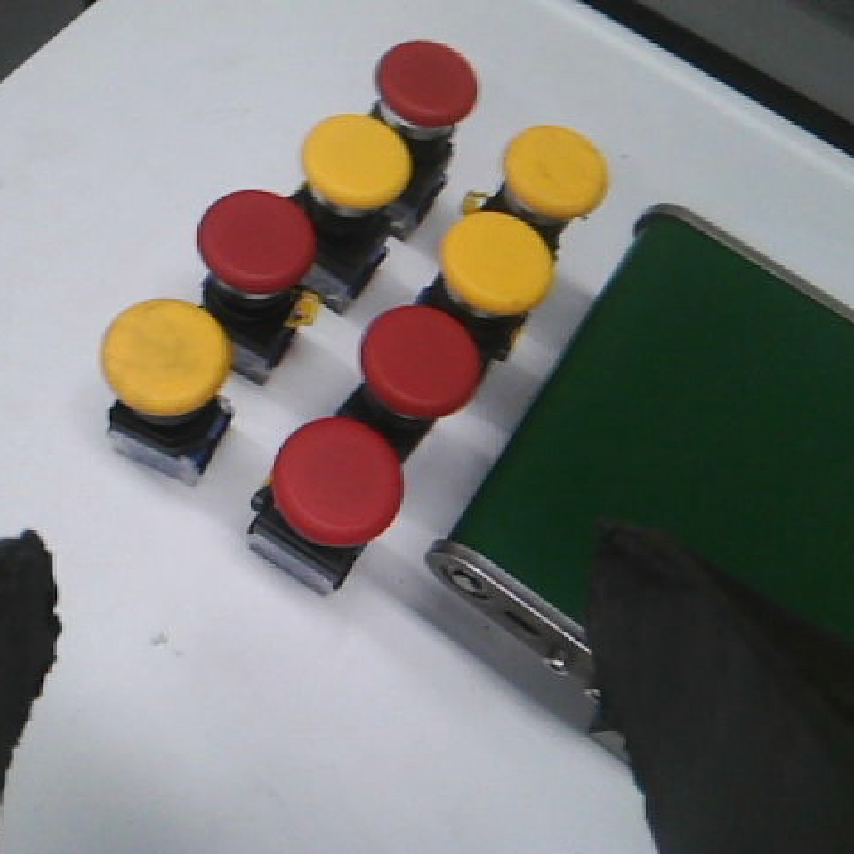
**width of the red button at column 337, row 475 in centimetres? Number only.**
3.7

**Not the length, the width: how wide is the yellow button at column 166, row 351 in centimetres? Number only.**
3.7

**Give me the range from the camera to the red button at column 337, row 475. (in centimetres) Number only.**
24.9

**Give me the direct distance from the red button at column 337, row 475 to the yellow button at column 166, row 351. (in centimetres) Number only.**
6.3

